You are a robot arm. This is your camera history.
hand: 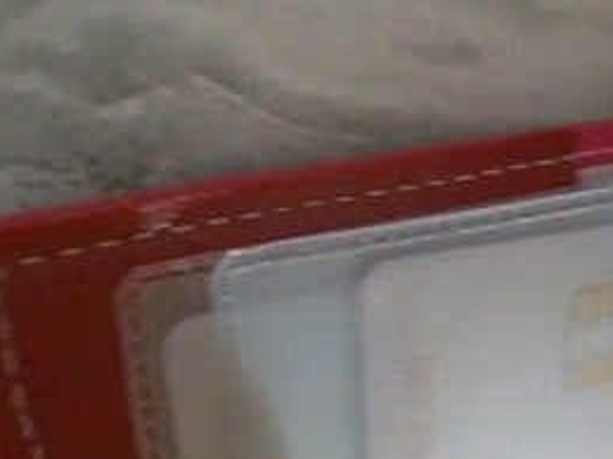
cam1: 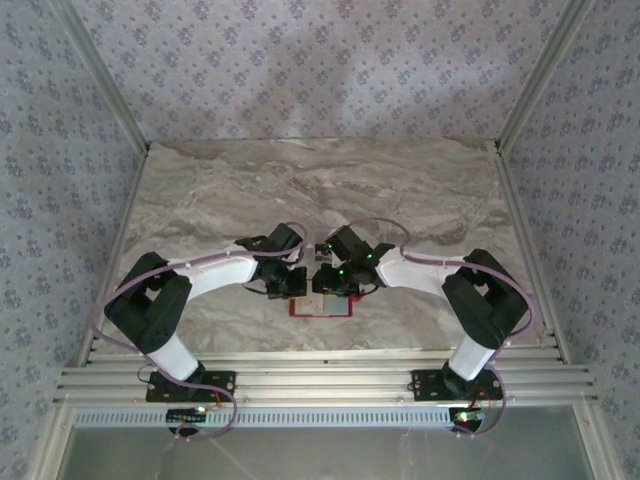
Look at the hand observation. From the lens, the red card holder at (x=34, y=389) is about 85 mm away.
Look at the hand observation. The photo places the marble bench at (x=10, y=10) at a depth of 77 mm.
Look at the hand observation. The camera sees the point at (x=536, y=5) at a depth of 90 mm.
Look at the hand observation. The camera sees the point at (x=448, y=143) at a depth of 91 mm.
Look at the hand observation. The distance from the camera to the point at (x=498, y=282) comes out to 94 mm.
